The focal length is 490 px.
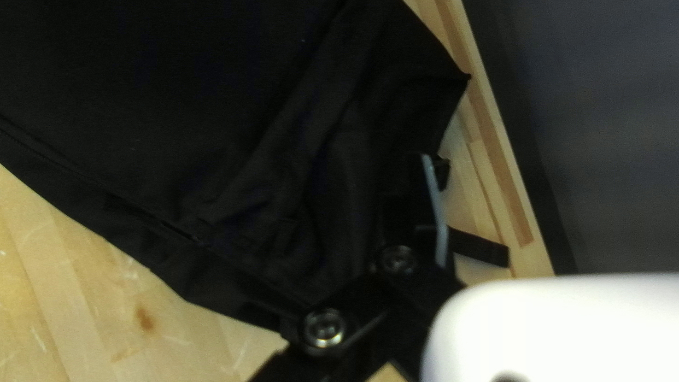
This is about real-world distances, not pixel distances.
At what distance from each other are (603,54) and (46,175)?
642mm

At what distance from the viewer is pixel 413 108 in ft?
1.446

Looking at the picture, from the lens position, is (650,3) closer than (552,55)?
Yes

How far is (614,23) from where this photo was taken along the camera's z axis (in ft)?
1.962

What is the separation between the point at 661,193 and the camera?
628mm

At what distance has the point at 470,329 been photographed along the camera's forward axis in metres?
0.074

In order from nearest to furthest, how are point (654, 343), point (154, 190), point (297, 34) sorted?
1. point (654, 343)
2. point (154, 190)
3. point (297, 34)

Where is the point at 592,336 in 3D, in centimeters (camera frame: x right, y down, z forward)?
(3.7, 2.1, 7.1)

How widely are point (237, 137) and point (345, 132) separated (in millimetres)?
87

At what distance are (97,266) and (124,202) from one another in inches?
2.58

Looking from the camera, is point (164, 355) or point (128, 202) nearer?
point (128, 202)

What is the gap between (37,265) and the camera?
38.6 cm

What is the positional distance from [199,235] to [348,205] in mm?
115

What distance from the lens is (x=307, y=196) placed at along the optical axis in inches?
15.46

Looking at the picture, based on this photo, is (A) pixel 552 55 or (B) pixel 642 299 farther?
(A) pixel 552 55

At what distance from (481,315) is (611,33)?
0.665 metres

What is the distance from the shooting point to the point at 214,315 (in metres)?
0.439

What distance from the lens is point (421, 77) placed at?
43.9cm

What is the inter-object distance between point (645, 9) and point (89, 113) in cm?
61.2

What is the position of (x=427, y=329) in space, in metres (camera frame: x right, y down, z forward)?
(0.017, 0.027, 0.095)

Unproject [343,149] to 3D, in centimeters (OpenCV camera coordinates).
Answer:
(0.4, -3.4, 39.9)

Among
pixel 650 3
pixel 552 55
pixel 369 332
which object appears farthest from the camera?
pixel 552 55

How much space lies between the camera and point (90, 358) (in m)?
0.397
